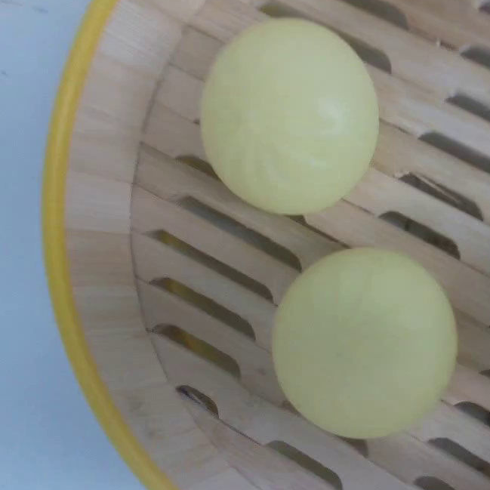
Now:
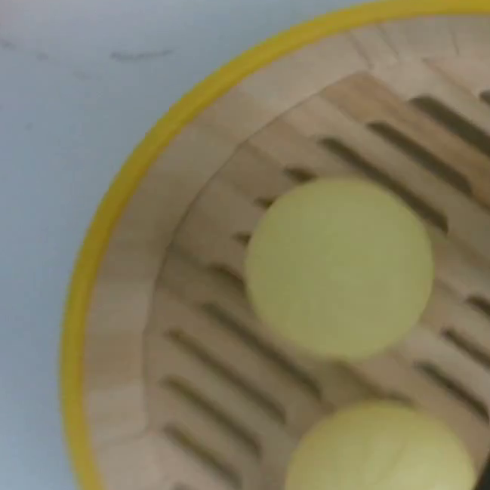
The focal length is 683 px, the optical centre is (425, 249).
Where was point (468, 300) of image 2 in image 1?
[421, 138]
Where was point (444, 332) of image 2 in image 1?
[403, 177]
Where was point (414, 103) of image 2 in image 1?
out of view
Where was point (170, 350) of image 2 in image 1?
[161, 249]
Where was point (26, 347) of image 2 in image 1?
[40, 292]
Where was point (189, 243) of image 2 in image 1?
[159, 145]
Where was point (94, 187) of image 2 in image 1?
hidden
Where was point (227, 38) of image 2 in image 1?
out of view
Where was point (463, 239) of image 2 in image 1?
[409, 83]
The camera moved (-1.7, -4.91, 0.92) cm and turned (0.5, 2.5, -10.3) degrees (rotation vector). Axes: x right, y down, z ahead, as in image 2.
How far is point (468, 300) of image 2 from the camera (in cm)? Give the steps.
In image 1: (421, 138)
Lens distortion: small
With the camera's turn undone = (421, 138) rotated by (-0.5, -2.5, 10.3) degrees = (411, 142)
Shift in y = 142 - 300 = -158 px
Pixels from centre = 142 - 249 = -107 px
Depth = (focal length × move down - pixels from centre × move ahead) / shift = (683 × (-4.91) - (-107) × 0.92) / (-158) = (-3353.53 - (-98.44)) / (-158) = -3255.09 / (-158) = 20.6 cm
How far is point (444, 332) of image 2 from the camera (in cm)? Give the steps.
In image 1: (403, 177)
Lens distortion: small
With the camera's turn undone = (403, 177) rotated by (-0.5, -2.5, 10.3) degrees = (386, 177)
Shift in y = 177 - 332 = -155 px
Pixels from centre = 177 - 249 = -72 px
Depth = (focal length × move down - pixels from centre × move ahead) / shift = (683 × (-4.91) - (-72) × 0.92) / (-155) = (-3353.53 - (-66.24)) / (-155) = -3287.29 / (-155) = 21.2 cm
